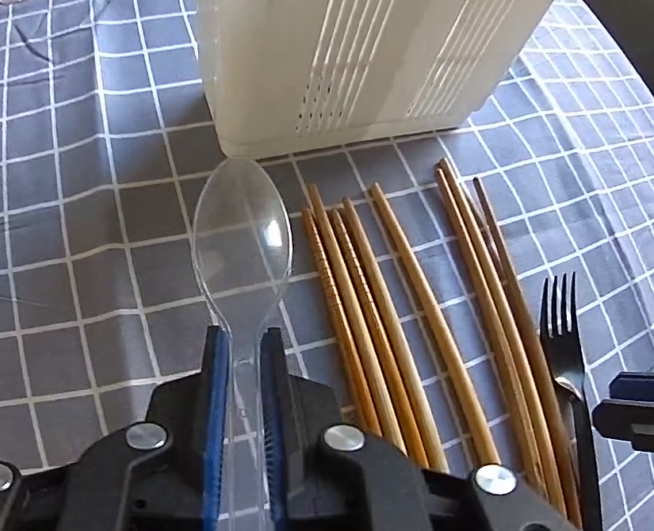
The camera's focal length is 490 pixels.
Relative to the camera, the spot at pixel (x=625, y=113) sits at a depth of 292 mm.
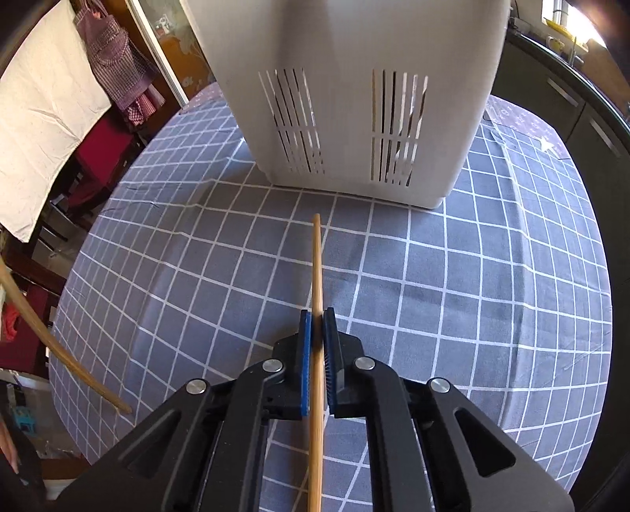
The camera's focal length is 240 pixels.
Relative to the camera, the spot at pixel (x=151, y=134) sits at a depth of 1032 mm.
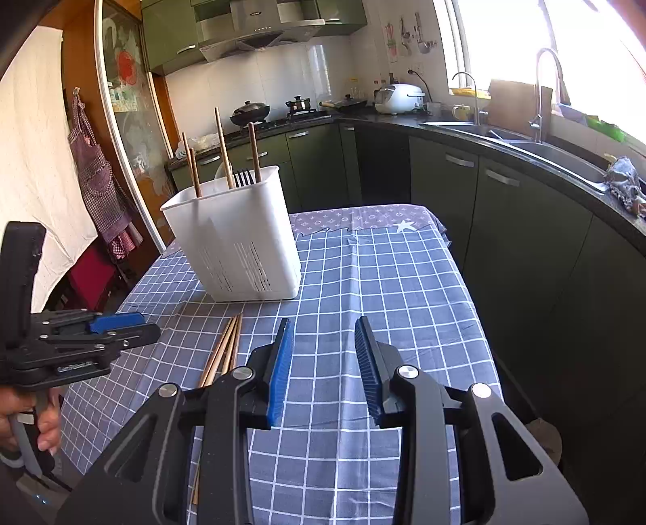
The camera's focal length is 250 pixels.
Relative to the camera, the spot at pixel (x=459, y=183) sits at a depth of 722 mm.
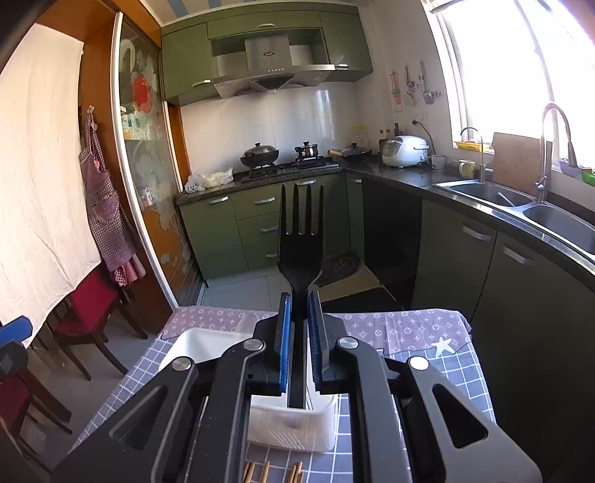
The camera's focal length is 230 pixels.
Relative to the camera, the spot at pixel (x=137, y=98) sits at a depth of 939 mm.
